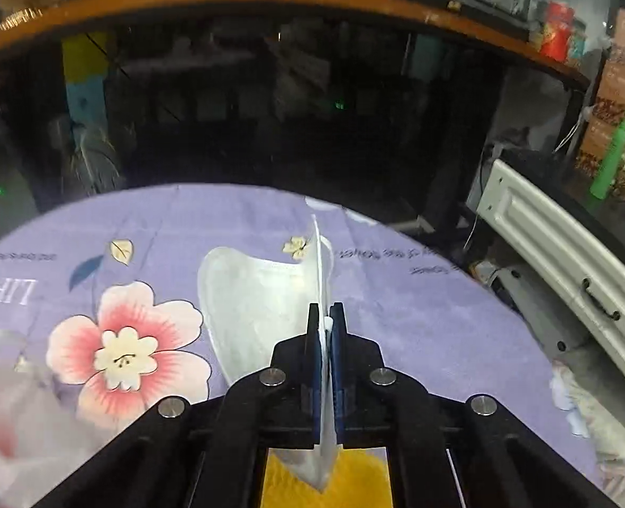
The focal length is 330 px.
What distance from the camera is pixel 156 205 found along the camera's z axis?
39.7 cm

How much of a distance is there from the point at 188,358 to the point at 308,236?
19.3 cm

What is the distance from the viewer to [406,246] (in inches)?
14.65

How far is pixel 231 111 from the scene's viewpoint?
1.37 meters

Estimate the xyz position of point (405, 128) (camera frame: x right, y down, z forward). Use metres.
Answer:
(0.406, -0.549, 1.314)

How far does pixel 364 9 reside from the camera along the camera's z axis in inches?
14.35

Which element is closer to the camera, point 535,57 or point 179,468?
point 179,468

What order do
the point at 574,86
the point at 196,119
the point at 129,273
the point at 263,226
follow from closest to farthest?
the point at 129,273, the point at 263,226, the point at 574,86, the point at 196,119

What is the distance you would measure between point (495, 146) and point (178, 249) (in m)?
1.17

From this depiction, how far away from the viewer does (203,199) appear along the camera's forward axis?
1.356 feet

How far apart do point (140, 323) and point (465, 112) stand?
122.6cm

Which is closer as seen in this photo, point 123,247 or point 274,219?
point 123,247

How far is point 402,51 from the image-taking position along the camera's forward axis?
4.581 ft

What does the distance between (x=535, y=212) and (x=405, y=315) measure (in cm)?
48.0

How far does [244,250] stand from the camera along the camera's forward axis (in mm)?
346

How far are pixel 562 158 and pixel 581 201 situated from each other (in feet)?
0.93

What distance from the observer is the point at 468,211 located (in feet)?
3.89

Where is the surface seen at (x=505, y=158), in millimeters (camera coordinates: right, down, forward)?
(439, -212, 625)

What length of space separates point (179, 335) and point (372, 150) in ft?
4.31

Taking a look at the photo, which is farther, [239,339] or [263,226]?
[263,226]

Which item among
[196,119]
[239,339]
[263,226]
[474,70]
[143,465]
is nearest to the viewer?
[143,465]

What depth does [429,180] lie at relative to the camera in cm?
133.7

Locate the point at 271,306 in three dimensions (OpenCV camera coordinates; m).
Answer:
(-0.020, 0.025, 0.153)
